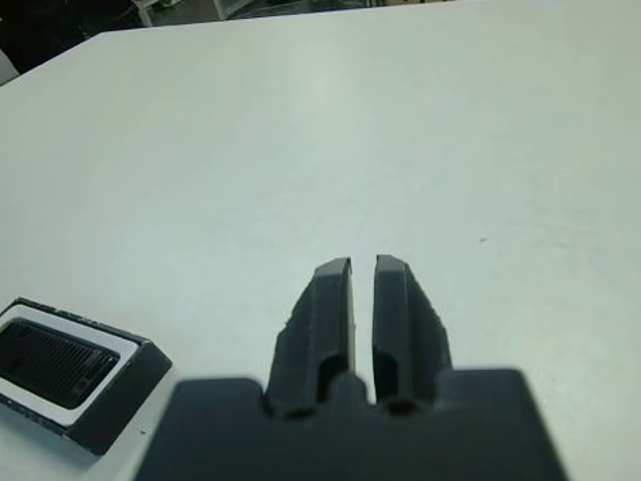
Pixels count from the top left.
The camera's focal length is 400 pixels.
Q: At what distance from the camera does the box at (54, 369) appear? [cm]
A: 19.9 centimeters
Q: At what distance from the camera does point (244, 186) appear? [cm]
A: 33.0 centimeters
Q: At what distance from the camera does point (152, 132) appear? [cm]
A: 45.6 centimeters
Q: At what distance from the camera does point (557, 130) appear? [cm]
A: 28.0 centimeters
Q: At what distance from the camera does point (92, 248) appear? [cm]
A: 31.6 centimeters
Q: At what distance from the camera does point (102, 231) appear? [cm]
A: 33.2 centimeters
